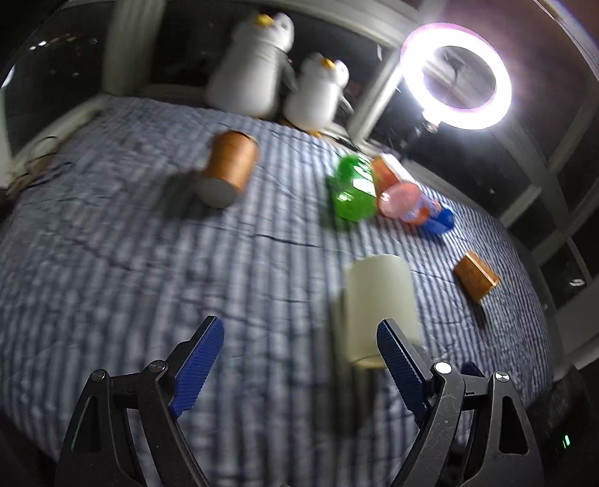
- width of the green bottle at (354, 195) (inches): 2.5
